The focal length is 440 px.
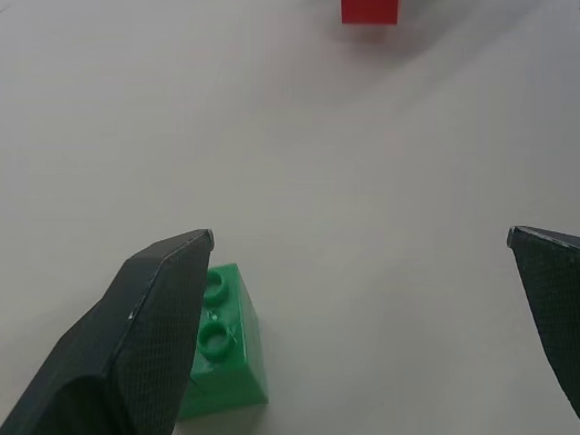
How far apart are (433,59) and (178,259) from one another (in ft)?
0.689

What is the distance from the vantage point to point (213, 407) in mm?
138

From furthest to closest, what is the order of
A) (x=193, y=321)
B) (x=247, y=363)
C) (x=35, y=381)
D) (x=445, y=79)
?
(x=445, y=79) > (x=247, y=363) > (x=193, y=321) > (x=35, y=381)

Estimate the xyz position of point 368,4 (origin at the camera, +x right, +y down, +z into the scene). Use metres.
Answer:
(0.043, -0.118, 0.238)

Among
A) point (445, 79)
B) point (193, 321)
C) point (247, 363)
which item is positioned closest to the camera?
point (193, 321)

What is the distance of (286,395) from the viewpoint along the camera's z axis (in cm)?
13.7

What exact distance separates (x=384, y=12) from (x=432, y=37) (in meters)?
0.033

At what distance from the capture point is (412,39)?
250 mm

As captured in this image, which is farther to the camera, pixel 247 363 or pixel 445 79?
pixel 445 79

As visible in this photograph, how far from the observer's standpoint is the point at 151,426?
0.067 meters

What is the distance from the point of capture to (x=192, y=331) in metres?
0.087

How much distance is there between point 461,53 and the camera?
239 mm

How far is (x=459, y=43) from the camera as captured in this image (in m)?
0.244

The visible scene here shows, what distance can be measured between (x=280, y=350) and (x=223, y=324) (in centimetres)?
3.1

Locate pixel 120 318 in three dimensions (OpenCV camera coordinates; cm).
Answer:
(-2.4, 1.5, 6.4)

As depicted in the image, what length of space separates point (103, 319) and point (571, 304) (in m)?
0.079

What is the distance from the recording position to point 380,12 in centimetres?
24.0

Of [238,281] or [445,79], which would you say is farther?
[445,79]

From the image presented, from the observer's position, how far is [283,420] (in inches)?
5.21

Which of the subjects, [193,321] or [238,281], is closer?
[193,321]

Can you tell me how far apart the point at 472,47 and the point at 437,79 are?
0.038 m

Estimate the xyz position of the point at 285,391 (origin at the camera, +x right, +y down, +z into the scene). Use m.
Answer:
(-0.001, 0.055, 0.138)
